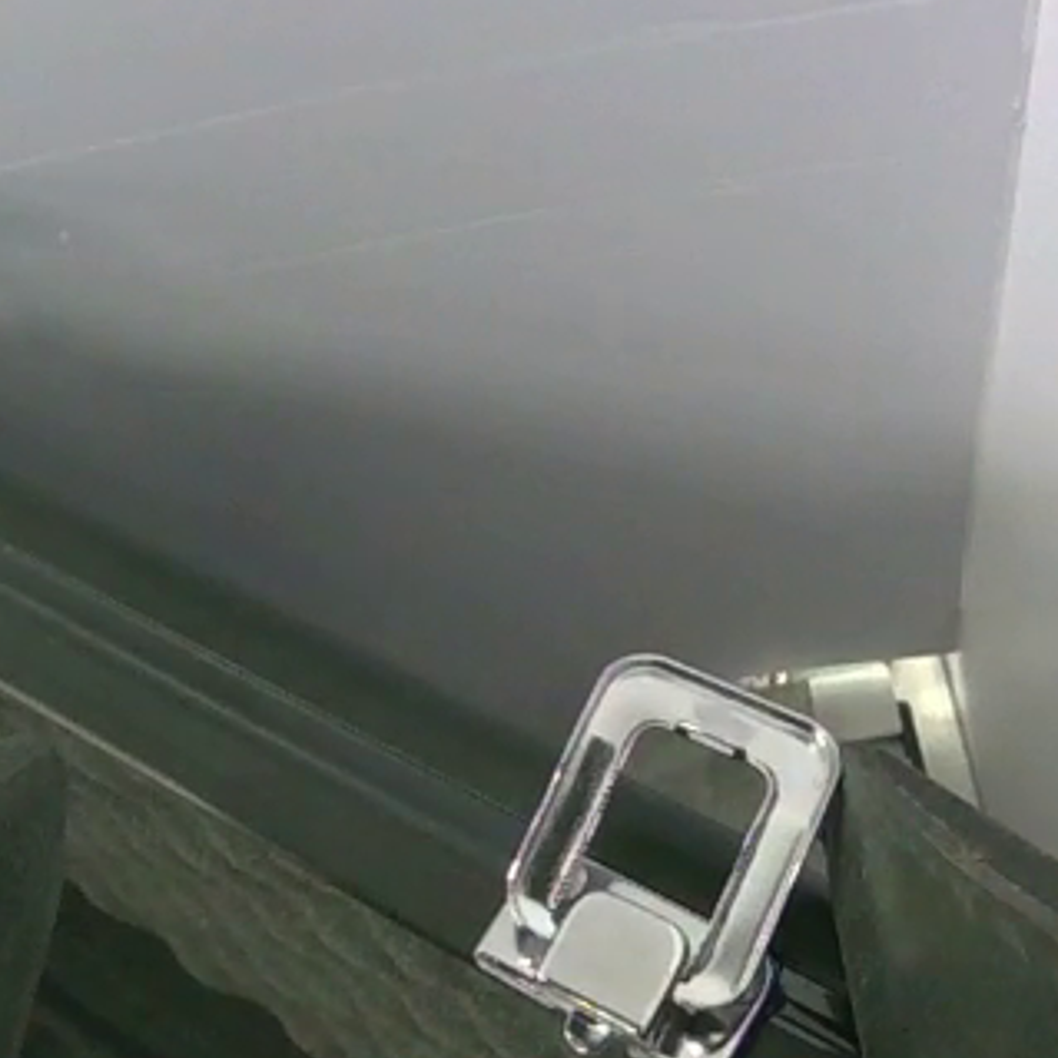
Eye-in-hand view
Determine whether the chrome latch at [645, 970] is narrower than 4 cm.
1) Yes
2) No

1

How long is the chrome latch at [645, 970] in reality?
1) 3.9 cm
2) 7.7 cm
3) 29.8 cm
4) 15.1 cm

1

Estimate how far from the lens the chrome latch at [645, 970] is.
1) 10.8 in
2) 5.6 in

2

